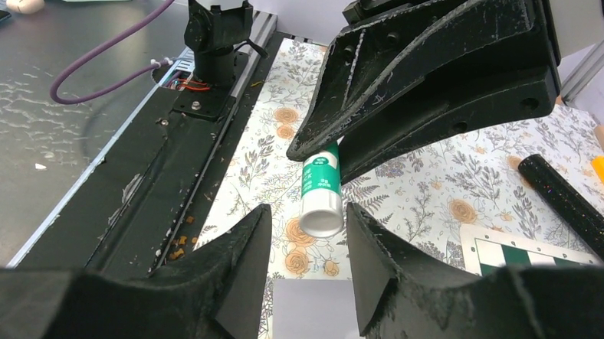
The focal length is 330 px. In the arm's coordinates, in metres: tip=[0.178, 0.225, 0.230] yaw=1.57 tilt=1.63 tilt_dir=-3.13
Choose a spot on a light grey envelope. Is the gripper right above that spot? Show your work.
Light grey envelope: pixel (311, 317)
Going straight down, the gripper lands at: (307, 208)
Gap right in the image ≈ 0.042 m
Gap up in the image ≈ 0.030 m (as if seen from straight overhead; perspective puts the point's pixel below the landing spot)
Image right, in the arm's axes = (cos(yaw), sin(yaw)) = (cos(1.57), sin(1.57)) = (0.001, 1.000)
Image up, in the arm's axes = (-sin(yaw), cos(yaw)) = (-1.000, 0.001)
Move = gap right × image right + gap up × image up = 0.042 × (0.001, 1.000) + 0.030 × (-1.000, 0.001) = (-0.030, 0.042) m
Target = tip + move = (0.178, 0.225) + (-0.030, 0.042) = (0.148, 0.267) m
Length of the move = √((-0.030)² + 0.042²) = 0.052 m
Lined up (within 0.02 m)? 0.052 ≥ 0.02, so no
